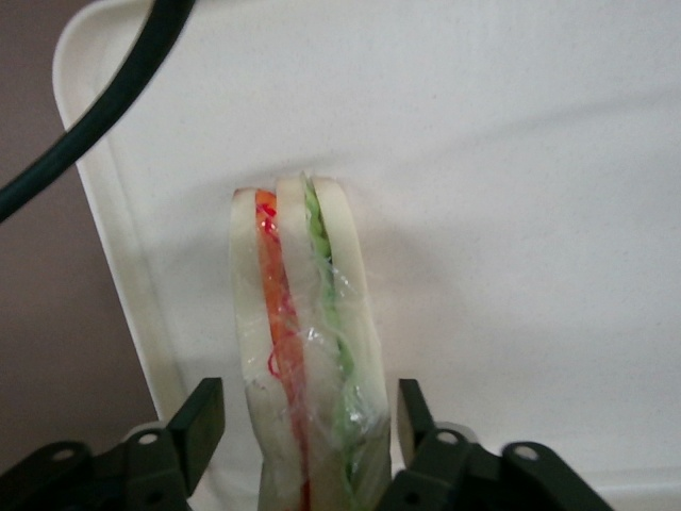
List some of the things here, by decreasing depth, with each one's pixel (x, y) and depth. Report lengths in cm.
white tray: [510, 172]; 17.2 cm
plastic wrapped sandwich: [312, 366]; 13.7 cm

